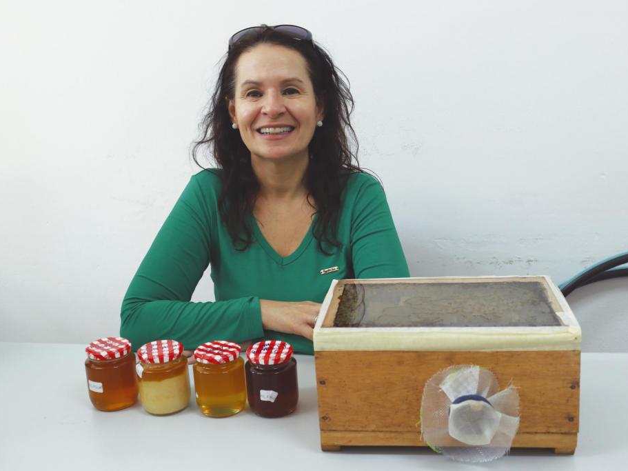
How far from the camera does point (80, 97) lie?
2001 mm

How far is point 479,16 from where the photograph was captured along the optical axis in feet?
5.48

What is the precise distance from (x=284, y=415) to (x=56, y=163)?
144cm

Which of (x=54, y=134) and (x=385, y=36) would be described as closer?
(x=385, y=36)

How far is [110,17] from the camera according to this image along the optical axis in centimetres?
192

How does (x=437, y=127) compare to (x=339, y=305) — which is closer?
(x=339, y=305)

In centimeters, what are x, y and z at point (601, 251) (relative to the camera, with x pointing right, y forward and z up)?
(81, 173, -4)

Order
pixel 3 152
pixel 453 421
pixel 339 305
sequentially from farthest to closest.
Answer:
1. pixel 3 152
2. pixel 339 305
3. pixel 453 421

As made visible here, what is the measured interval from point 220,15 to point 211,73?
0.17m

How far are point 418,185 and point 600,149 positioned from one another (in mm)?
503

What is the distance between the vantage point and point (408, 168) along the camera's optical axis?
70.9 inches

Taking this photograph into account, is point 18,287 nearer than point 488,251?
No

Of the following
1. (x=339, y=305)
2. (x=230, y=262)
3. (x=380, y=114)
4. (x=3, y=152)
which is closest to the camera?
(x=339, y=305)

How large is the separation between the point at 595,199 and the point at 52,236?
5.75 feet

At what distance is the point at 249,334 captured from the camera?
1298 mm

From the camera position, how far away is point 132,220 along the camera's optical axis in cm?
206

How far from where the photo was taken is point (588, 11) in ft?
5.28

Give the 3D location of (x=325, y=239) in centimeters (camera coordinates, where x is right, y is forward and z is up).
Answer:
(3, 149, -1)

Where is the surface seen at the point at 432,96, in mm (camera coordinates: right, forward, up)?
(335, 1741, 391)

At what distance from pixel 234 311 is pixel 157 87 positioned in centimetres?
94

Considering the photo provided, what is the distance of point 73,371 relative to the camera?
1.27 metres

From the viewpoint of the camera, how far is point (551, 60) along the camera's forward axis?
165 cm

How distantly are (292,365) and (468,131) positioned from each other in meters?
1.00
